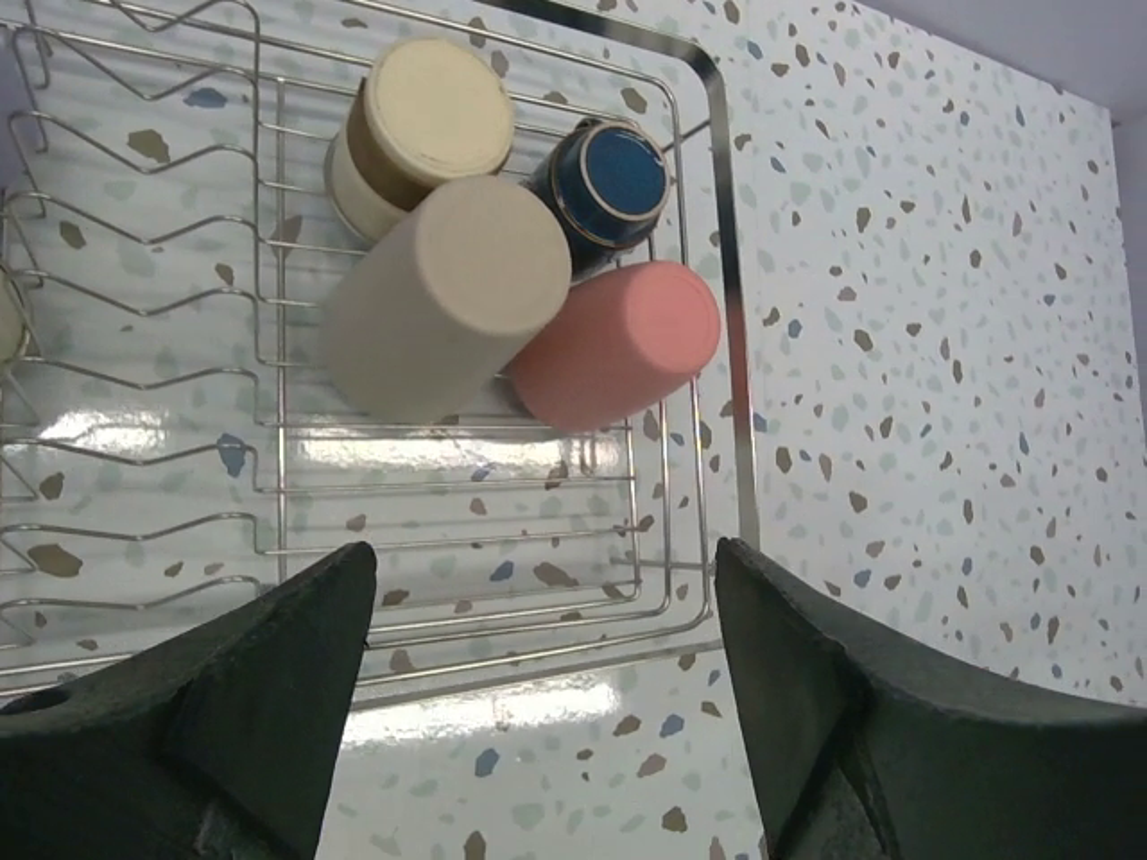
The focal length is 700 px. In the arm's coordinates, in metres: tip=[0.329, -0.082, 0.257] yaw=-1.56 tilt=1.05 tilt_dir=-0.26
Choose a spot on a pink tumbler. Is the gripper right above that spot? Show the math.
Pink tumbler: at (619, 341)
Going straight down, the gripper lands at: (367, 542)
Offset right in the picture ≈ 0.082 m
Offset up in the picture ≈ 0.087 m
Picture right, in the arm's axes = (cos(yaw), sin(yaw)) = (cos(-1.56), sin(-1.56)) = (0.011, -1.000)
Picture up, in the arm's axes = (-sin(yaw), cos(yaw)) = (1.000, 0.011)
Move = offset right * picture right + offset up * picture up = 0.082 * (0.011, -1.000) + 0.087 * (1.000, 0.011) = (0.088, -0.081) m
Goal = tip + move = (0.329, -0.082) + (0.088, -0.081) = (0.417, -0.163) m
Distance to move = sqrt(0.088^2 + (-0.081)^2) = 0.120 m
Lined up (within 0.02 m)? 0.120 >= 0.02, so no
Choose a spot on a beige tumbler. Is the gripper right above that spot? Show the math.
Beige tumbler: at (450, 296)
Going straight down, the gripper lands at: (367, 542)
Offset right in the picture ≈ 0.000 m
Offset up in the picture ≈ 0.084 m
Picture right, in the arm's axes = (cos(yaw), sin(yaw)) = (cos(-1.56), sin(-1.56)) = (0.011, -1.000)
Picture up, in the arm's axes = (-sin(yaw), cos(yaw)) = (1.000, 0.011)
Move = offset right * picture right + offset up * picture up = 0.000 * (0.011, -1.000) + 0.084 * (1.000, 0.011) = (0.084, 0.001) m
Goal = tip + move = (0.329, -0.082) + (0.084, 0.001) = (0.413, -0.081) m
Distance to move = sqrt(0.084^2 + 0.001^2) = 0.084 m
Lined up (within 0.02 m)? 0.084 >= 0.02, so no
